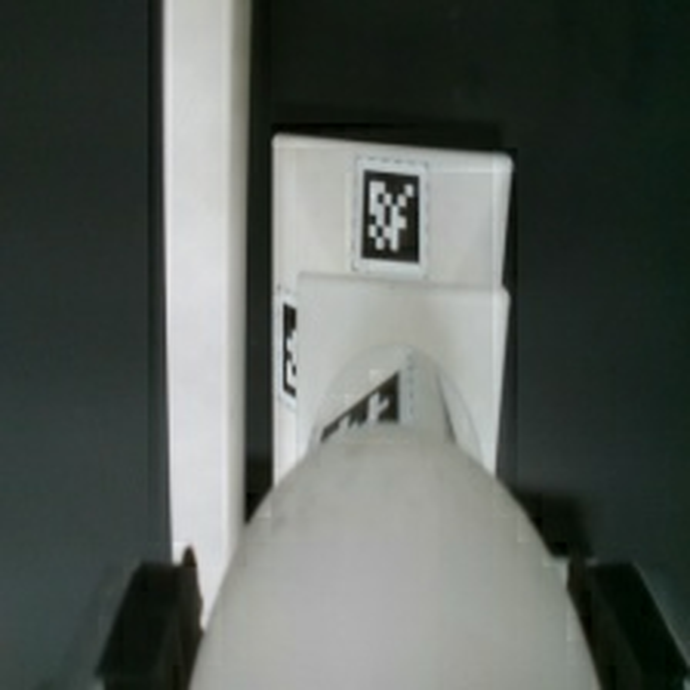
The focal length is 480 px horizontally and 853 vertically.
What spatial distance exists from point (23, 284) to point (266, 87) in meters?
0.105

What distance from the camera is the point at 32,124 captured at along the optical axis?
0.180 metres

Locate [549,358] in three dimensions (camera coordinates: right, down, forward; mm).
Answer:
(80, 4, 195)

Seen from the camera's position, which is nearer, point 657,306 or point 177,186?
point 177,186

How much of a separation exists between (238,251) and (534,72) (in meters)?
0.112

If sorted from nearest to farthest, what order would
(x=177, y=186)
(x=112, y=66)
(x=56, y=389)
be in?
1. (x=177, y=186)
2. (x=112, y=66)
3. (x=56, y=389)

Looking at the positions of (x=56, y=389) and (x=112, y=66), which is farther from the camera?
(x=56, y=389)

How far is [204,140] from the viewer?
151 millimetres

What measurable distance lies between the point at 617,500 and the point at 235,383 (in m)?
0.159

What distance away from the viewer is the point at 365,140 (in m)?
0.180

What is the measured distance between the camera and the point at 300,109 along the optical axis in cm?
17.8

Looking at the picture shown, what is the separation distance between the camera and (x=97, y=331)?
0.633 feet

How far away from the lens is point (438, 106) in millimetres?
178

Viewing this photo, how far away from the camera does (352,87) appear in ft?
0.581

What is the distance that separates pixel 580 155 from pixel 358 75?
0.084 meters

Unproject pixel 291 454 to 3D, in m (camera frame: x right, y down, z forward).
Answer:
(-0.023, 0.025, 0.189)

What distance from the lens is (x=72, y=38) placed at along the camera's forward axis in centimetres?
17.5

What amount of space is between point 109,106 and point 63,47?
0.019m

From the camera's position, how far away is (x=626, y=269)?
0.189m

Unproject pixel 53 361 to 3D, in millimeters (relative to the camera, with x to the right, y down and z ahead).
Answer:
(-118, 5, 195)

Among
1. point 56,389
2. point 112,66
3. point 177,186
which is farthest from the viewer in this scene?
point 56,389

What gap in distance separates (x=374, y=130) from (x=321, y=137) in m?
0.019
